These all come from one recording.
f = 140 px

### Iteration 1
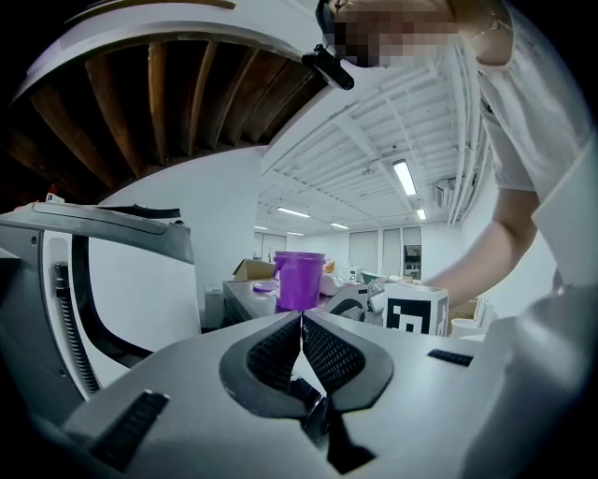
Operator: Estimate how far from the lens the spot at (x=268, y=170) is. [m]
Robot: 2.7

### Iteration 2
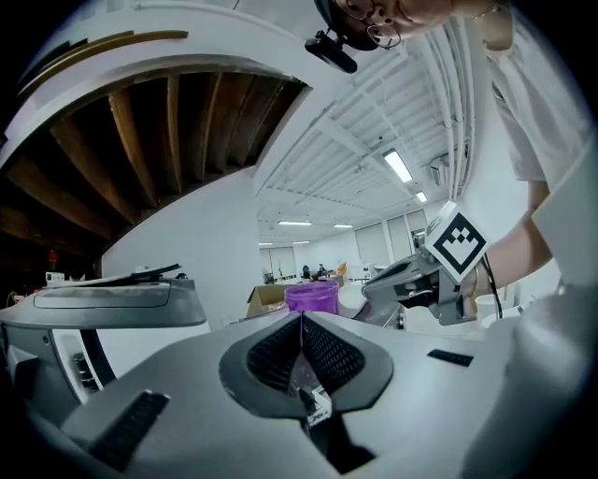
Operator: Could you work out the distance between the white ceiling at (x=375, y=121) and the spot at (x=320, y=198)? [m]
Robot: 2.1
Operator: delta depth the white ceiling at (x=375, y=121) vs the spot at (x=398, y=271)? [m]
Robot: 1.1
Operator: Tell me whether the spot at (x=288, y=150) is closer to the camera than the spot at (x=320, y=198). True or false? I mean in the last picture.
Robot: True
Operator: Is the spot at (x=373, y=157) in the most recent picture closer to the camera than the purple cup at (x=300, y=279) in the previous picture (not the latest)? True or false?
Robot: False
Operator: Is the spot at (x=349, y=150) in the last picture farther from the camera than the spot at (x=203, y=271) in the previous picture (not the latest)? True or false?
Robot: True
